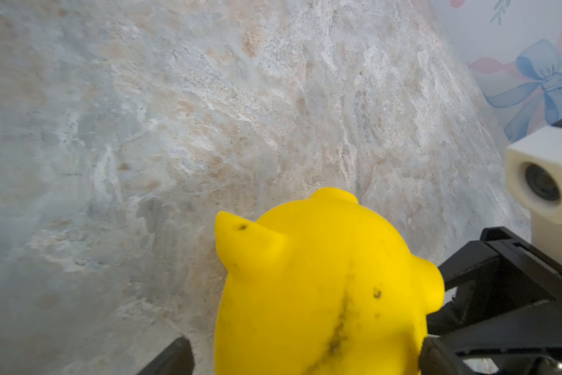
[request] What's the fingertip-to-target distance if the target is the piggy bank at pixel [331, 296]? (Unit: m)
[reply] About 0.022 m
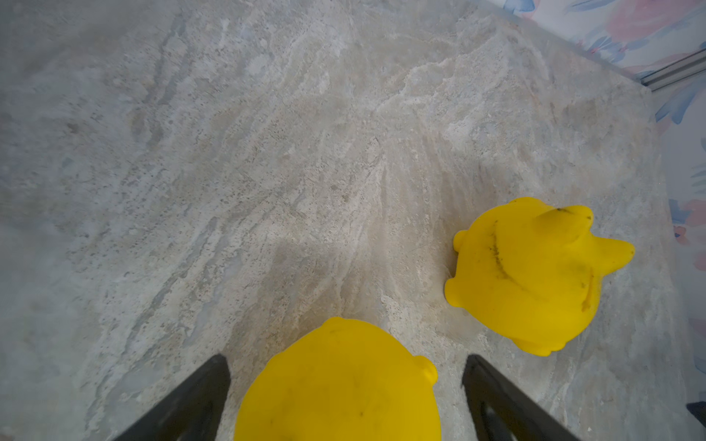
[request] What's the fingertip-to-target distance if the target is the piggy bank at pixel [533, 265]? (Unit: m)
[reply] About 0.160 m
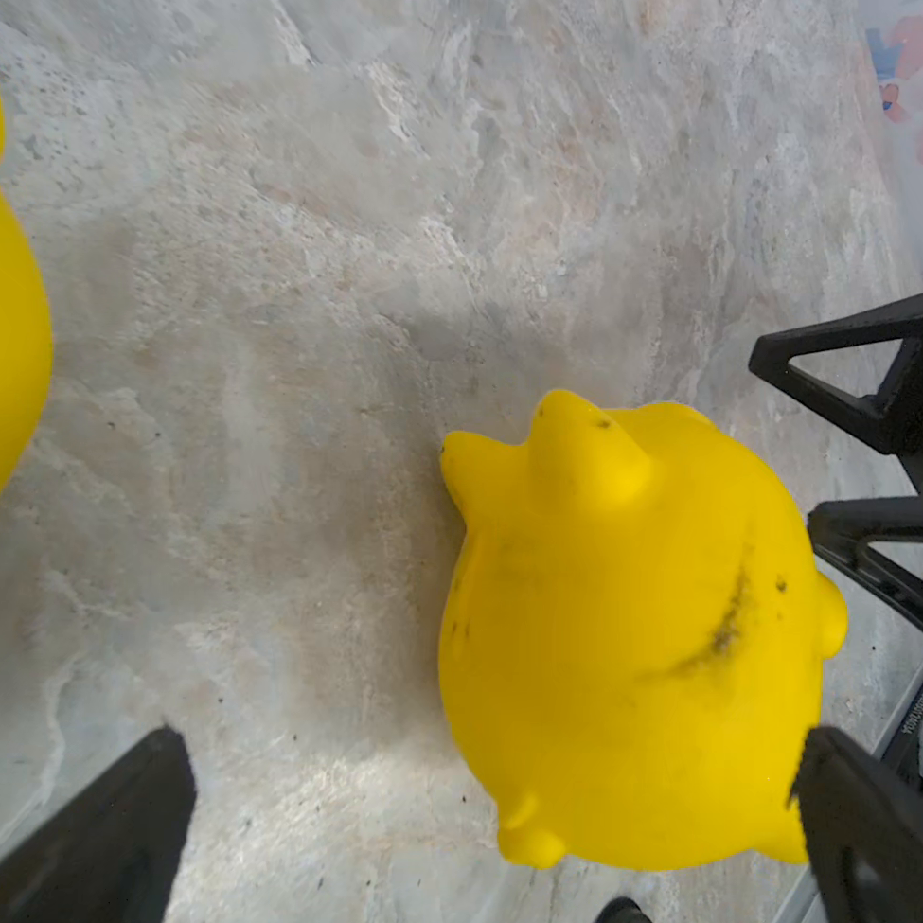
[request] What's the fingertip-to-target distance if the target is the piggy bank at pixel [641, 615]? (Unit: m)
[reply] About 0.052 m
